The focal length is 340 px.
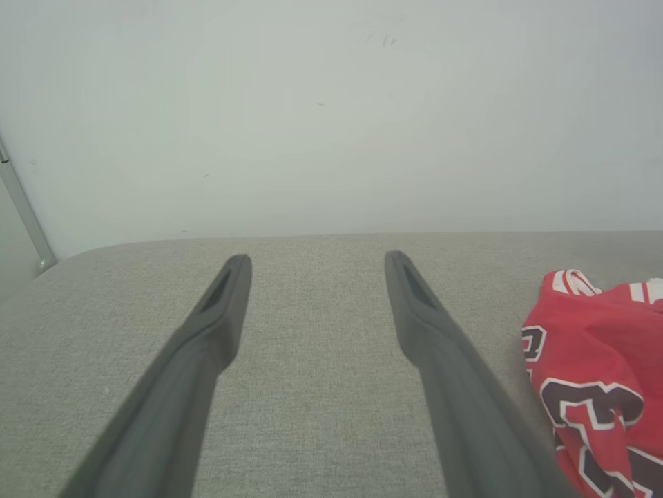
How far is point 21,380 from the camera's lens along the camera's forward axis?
26.8 centimetres

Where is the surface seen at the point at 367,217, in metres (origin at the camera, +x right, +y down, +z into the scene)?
(0.069, -0.060, 0.650)

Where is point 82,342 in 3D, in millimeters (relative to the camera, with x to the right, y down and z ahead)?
(-225, 84, 303)

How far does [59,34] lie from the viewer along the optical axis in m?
0.484

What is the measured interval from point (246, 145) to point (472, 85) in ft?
1.277

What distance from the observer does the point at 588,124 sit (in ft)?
1.892

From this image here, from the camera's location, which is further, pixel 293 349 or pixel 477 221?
pixel 477 221

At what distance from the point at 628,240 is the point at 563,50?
0.318 m

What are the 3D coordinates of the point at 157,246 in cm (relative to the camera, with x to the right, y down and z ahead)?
(-24.4, -0.3, 47.4)

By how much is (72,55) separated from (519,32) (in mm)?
697

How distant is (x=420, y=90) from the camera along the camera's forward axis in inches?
21.37

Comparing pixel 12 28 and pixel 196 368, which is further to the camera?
pixel 12 28

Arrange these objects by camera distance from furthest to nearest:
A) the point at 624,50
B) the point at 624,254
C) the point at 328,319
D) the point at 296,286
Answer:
the point at 624,50 > the point at 624,254 > the point at 296,286 > the point at 328,319

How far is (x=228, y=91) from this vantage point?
1.758 feet

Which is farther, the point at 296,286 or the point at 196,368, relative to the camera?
the point at 296,286

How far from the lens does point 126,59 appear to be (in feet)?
1.660

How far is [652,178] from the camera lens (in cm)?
63.0

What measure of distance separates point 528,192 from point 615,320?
50.3 cm

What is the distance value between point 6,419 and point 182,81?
0.485m

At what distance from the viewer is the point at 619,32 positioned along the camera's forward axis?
1.664 feet

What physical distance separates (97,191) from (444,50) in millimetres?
648

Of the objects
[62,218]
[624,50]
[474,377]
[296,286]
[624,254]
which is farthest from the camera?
[62,218]

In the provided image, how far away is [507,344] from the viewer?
0.286 metres
